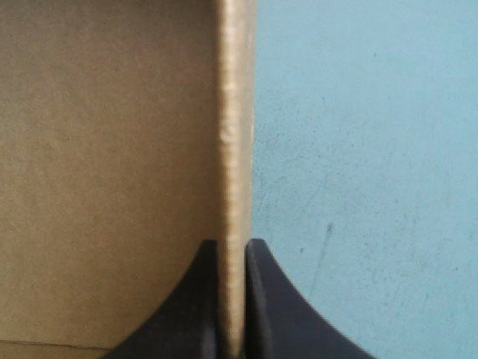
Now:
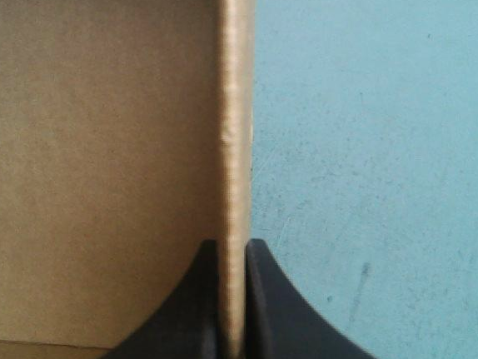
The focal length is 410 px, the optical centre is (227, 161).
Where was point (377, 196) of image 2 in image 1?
[338, 173]
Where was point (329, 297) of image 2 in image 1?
[301, 249]
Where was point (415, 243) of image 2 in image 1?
[368, 208]
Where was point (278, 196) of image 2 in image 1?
[261, 173]
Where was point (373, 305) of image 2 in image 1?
[336, 255]
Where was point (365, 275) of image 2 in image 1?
[329, 232]
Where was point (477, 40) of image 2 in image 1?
[413, 57]
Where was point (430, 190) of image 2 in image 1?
[379, 168]
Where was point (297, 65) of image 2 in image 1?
[273, 77]
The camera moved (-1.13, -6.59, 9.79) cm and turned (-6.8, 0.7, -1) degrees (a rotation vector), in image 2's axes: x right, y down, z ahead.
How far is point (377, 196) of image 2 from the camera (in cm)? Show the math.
In image 1: (338, 173)
Lens distortion: small
With the camera's turn undone = (338, 173) rotated by (6.8, -0.7, 1) degrees = (333, 126)
Shift in y = 126 - 196 = -70 px
Pixels from centre = 126 - 161 = -35 px
Depth = (focal length · move down - pixels from centre · move ahead) / shift = (410 · (-6.59) - (-35) · 9.79) / (-70) = (-2701.9 - (-342.65)) / (-70) = -2359.25 / (-70) = 33.7 cm
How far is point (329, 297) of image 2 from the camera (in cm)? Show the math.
In image 1: (301, 249)
Lens distortion: small
With the camera's turn undone = (301, 249) rotated by (6.8, -0.7, 1) degrees = (293, 200)
Shift in y = 200 - 297 = -97 px
Pixels from centre = 200 - 161 = 39 px
Depth = (focal length · move down - pixels from centre · move ahead) / shift = (410 · (-6.59) - 39 · 9.79) / (-97) = (-2701.9 - 381.81) / (-97) = -3083.71 / (-97) = 31.8 cm
